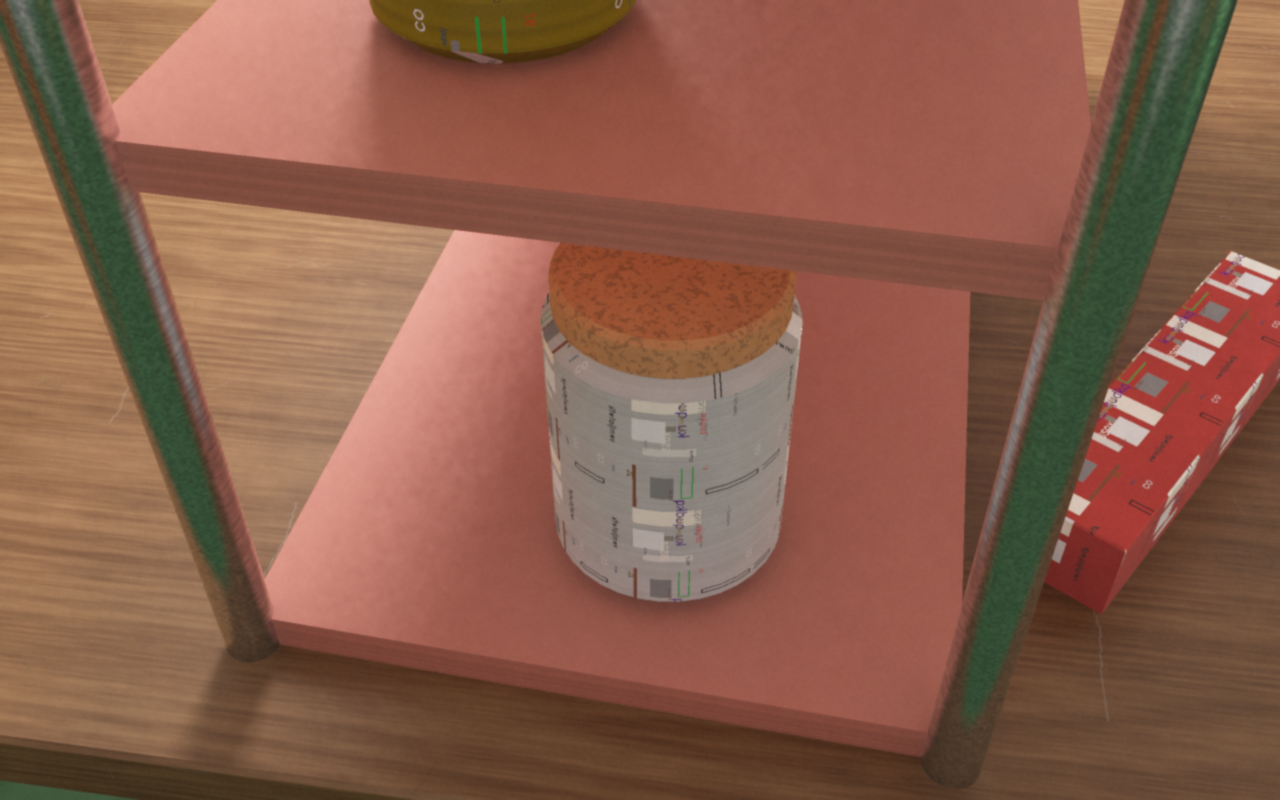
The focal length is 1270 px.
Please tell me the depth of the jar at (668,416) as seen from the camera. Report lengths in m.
0.382 m
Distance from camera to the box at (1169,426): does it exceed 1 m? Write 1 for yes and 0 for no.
0
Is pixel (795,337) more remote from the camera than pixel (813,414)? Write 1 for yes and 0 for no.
0
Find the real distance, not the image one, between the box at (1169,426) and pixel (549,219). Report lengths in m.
0.293 m
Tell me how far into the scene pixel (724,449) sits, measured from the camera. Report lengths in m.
0.396 m
